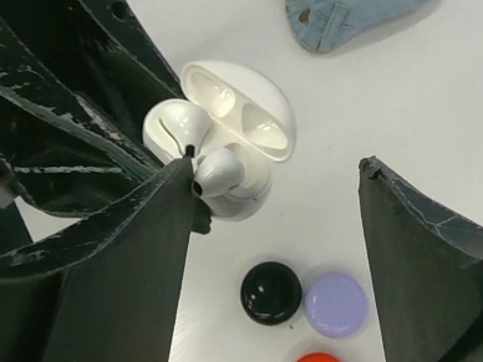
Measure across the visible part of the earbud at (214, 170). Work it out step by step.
Actual span ≈ 1.3 cm
Endpoints: (207, 156), (226, 192)
Span in the image = sqrt((226 - 207)^2 + (192 - 156)^2) = 41 px
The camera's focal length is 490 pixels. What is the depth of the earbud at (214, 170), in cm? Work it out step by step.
Depth = focal length * actual span / span in the image = 490 * 1.3 / 41 = 15.5 cm
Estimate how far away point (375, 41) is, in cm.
53.1
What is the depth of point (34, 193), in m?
0.186
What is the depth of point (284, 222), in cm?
42.6
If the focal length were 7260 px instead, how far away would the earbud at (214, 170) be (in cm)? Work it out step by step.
Depth = focal length * actual span / span in the image = 7260 * 1.3 / 41 = 230.2 cm
